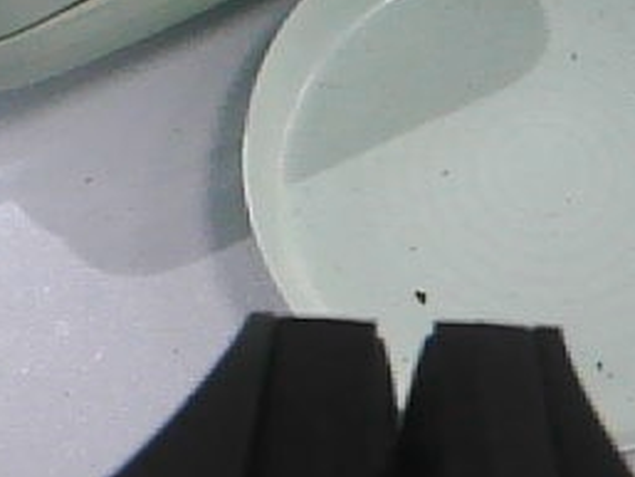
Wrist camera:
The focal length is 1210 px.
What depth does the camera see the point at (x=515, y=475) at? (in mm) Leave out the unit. 90
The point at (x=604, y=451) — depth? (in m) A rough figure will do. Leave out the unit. 0.10
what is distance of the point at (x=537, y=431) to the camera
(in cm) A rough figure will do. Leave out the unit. 10
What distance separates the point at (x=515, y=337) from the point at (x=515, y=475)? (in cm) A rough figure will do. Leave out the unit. 2
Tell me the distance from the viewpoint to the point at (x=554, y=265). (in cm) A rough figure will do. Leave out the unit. 36
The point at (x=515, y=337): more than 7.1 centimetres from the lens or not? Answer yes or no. yes
